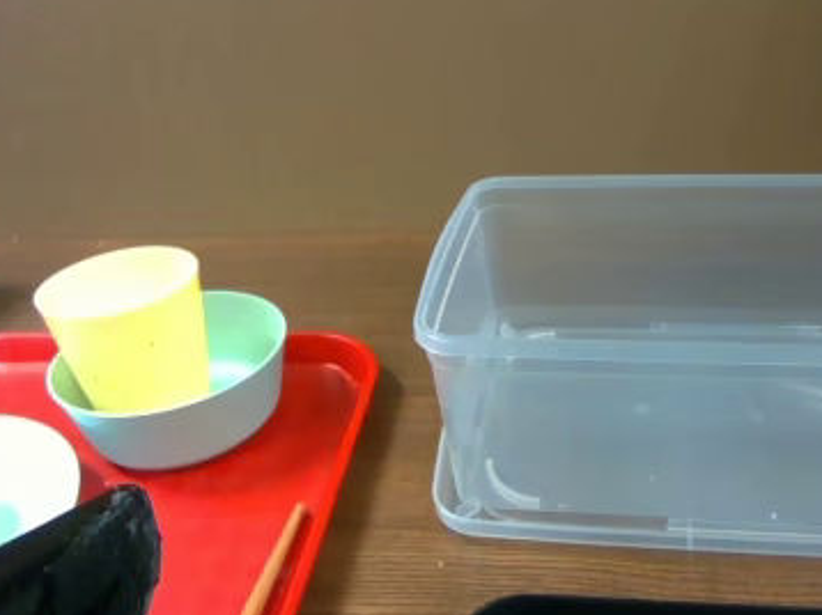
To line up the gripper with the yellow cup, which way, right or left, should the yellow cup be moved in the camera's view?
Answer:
right
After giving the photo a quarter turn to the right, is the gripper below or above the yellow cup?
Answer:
below
